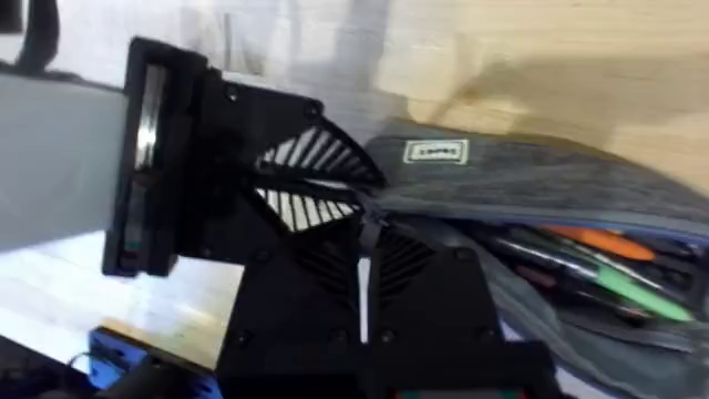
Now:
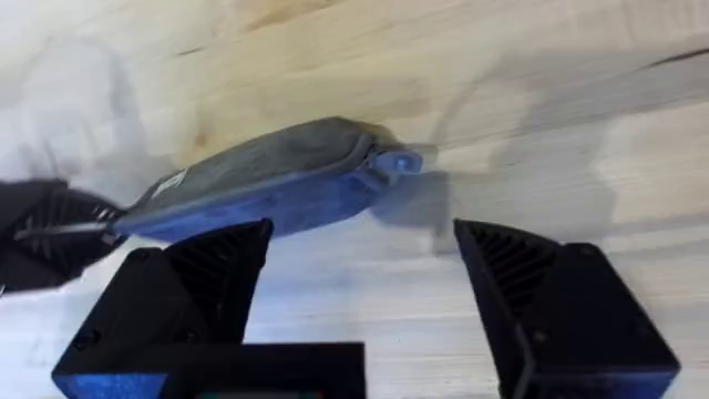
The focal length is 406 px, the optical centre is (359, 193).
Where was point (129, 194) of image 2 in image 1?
hidden
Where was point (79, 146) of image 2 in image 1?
[274, 40]
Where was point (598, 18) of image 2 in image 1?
out of view
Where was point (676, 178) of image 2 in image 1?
out of view
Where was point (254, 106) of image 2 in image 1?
[581, 78]
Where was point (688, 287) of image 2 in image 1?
out of view
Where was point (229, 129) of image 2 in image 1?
[524, 96]
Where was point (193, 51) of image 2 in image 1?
out of view
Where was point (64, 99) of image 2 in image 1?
out of view
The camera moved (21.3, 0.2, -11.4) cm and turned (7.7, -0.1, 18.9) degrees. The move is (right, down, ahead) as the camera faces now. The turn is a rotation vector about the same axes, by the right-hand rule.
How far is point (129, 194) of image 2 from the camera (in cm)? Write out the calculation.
In image 1: hidden, so can't triangulate
Estimated depth ≈ 43.6 cm
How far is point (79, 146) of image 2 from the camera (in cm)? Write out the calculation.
In image 1: (274, 40)
Lens distortion: small
Without the rotation = (274, 40) rotated by (-7.7, 0.1, -18.9) degrees = (243, 133)
Shift in x = 243 - 79 = 164 px
Pixels from centre = 243 - 359 = -116 px
Depth = (focal length * move right - pixels from centre * move ahead) / shift = (406 * 21.3 - (-116) * (-11.4)) / 164 = (8647.8 - 1322.4) / 164 = 7325.4 / 164 = 44.7 cm
